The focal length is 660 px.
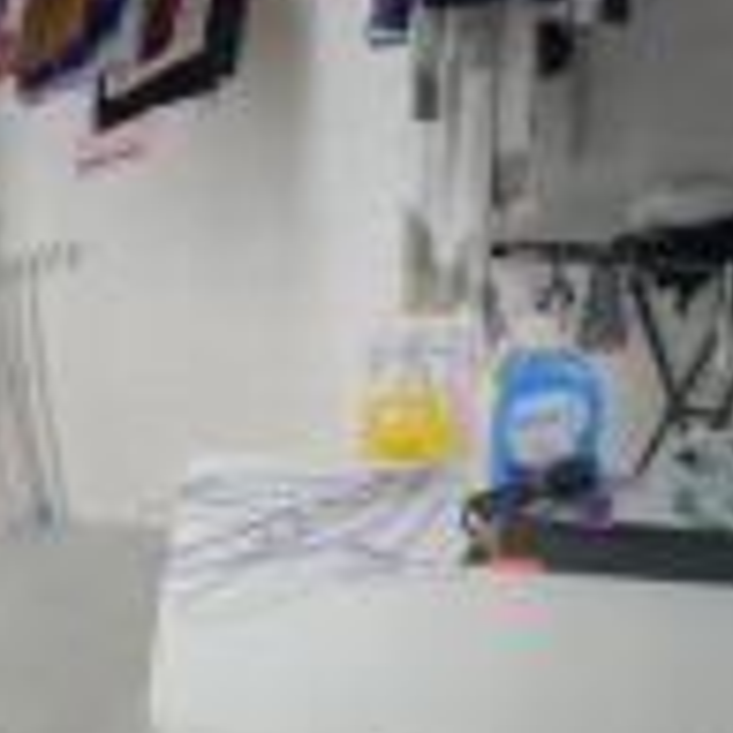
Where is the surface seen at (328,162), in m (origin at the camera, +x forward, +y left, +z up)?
(2.023, 0.149, 0.647)

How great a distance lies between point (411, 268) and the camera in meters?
1.371

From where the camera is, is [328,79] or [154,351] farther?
[154,351]

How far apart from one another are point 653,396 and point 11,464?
2660mm

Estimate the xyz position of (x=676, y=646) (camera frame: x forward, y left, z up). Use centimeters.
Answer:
(47.1, -25.5, -22.9)

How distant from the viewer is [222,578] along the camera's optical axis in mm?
664

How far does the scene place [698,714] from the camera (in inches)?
15.00

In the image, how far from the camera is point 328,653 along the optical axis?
51.6 cm

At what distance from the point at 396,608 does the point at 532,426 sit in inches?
12.99

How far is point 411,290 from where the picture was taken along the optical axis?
1.378 metres

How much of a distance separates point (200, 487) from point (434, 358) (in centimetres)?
72.2

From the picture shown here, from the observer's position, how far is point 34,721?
4.736ft

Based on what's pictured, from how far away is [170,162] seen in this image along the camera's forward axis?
218.0 centimetres

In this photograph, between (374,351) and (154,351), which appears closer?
(374,351)

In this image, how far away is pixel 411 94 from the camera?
1.287 m

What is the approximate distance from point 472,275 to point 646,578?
823 mm

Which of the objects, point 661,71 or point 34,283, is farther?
point 34,283

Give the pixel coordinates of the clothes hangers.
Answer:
(298, 517)

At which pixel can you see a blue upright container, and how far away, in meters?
(547, 426), 0.812 meters
